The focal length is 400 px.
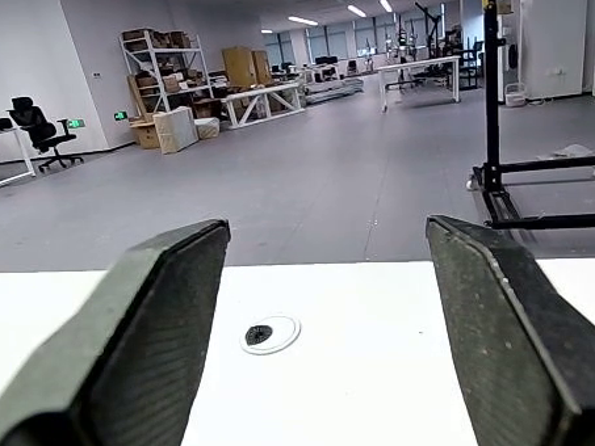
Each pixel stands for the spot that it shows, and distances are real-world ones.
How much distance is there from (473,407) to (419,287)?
354mm

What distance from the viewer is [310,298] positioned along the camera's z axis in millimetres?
437

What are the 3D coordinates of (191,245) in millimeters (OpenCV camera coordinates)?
(-21, 4, 81)

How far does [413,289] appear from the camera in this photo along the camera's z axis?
1.360 feet

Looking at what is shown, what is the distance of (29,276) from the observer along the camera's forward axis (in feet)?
2.09

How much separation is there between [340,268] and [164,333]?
42.1cm

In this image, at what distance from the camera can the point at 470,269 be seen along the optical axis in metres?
0.07

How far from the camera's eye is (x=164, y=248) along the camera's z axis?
7.5 centimetres

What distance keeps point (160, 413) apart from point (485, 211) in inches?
96.17

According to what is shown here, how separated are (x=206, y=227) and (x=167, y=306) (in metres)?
0.03

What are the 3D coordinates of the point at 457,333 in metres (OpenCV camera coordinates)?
(0.034, 0.023, 0.083)

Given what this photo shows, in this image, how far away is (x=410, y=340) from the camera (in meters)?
0.35

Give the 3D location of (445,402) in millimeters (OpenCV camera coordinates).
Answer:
(106, 128, 285)

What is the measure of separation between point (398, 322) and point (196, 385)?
31.8 cm

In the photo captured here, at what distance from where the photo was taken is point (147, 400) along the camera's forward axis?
2.55 inches

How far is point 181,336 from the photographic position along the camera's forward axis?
76mm

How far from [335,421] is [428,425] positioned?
6.4 cm

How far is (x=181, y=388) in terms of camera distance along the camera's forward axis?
0.08 m
